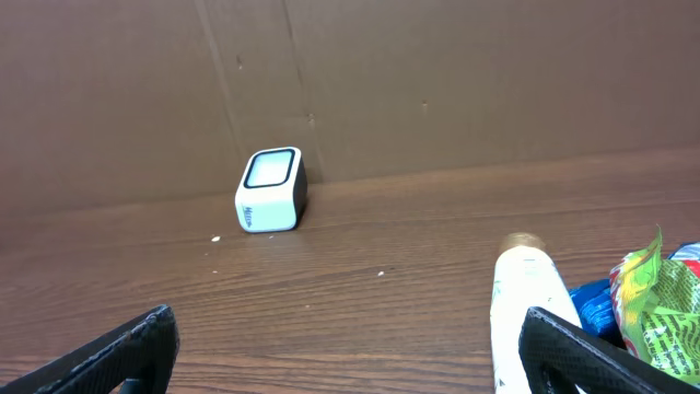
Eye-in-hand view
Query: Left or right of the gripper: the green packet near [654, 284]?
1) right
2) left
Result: 1
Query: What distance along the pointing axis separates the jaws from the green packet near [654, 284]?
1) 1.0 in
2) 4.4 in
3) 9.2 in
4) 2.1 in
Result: 2
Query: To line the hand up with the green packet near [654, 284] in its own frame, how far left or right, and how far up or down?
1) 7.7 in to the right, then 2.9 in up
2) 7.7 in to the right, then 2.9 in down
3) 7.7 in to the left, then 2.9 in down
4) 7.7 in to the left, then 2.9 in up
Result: 2
